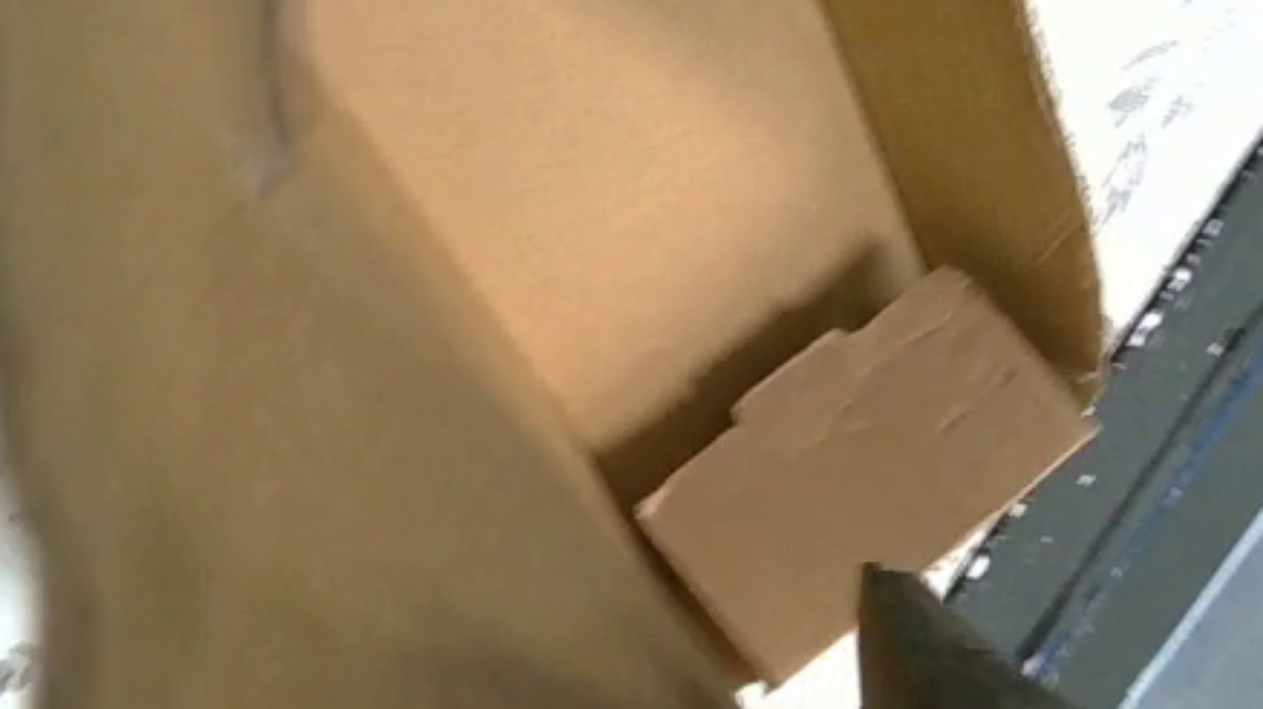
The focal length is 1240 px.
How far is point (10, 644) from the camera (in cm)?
21.7
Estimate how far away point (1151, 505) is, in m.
0.396
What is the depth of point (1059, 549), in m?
0.380
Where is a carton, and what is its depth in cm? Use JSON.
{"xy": [526, 211], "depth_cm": 23.1}
